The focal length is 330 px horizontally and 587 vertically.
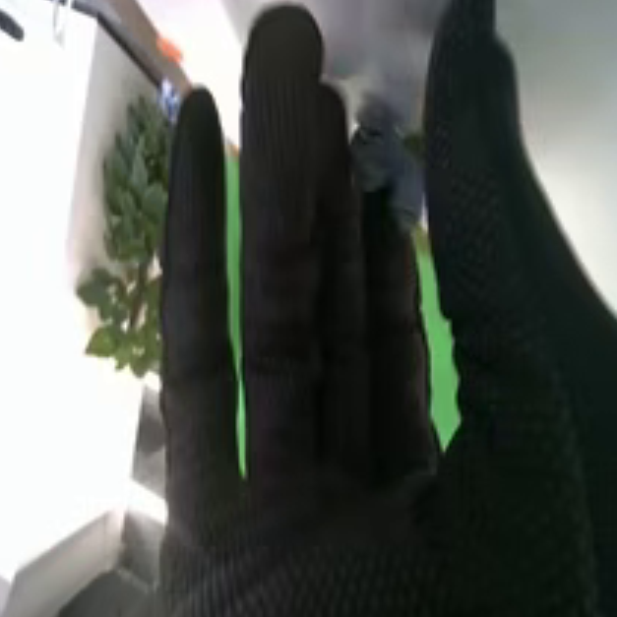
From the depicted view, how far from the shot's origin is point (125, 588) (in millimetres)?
3135

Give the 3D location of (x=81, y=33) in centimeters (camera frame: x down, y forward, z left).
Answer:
(-110.5, 238.7, 162.7)

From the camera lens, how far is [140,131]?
2.632m

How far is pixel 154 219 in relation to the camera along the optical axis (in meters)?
2.605

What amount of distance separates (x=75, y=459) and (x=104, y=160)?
4.586 feet

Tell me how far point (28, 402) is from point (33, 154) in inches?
38.63

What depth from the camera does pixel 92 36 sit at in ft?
7.928

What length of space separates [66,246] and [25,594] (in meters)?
1.501

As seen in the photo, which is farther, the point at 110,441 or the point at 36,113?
the point at 110,441

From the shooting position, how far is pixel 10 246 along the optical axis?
2.239 m

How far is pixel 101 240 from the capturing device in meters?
2.633

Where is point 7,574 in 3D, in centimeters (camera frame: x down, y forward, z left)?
(106.3, 239.0, 214.0)

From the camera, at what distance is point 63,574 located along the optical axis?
2.800 m

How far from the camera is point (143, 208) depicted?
2.571 m

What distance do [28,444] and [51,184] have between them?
1061 millimetres

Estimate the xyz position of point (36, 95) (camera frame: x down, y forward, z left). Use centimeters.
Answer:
(-80.5, 225.2, 182.9)

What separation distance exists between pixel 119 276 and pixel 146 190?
1.540 ft

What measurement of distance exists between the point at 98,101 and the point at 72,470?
5.517 ft

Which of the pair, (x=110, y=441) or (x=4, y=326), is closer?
(x=4, y=326)

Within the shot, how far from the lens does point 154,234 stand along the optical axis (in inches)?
103.62
